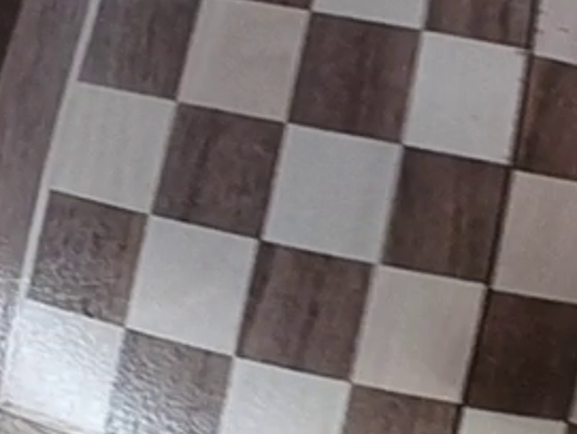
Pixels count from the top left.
How far does the camera sit from the point at [20, 303]? I need it in cm. Format: JSON
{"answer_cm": 19.0}
How far off is the point at [286, 337] from whoever took this picture? I need it in cm. Format: JSON
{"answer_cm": 18.1}
Estimate the camera's range to the point at [463, 137]. I need it in cm. Format: JSON
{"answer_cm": 17.8}
does the point at [333, 175] exceed 10 cm in distance from the camera
Format: JSON
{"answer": true}
The point at [279, 318] is how far from the camera? I need it in cm. Format: JSON
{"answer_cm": 18.1}
